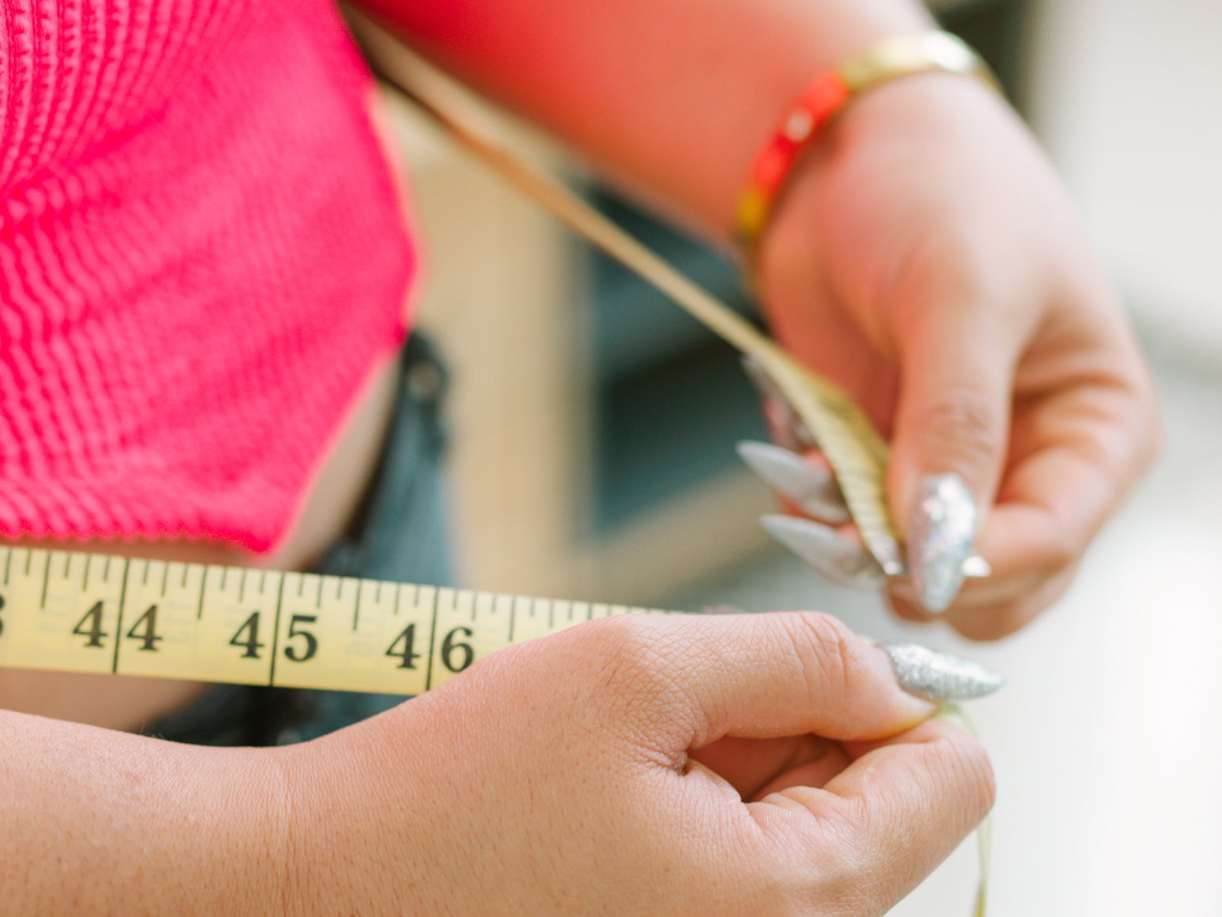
(1) The beaded bracelet is how far from the camera, in m? Digits only.
Solution: 0.57
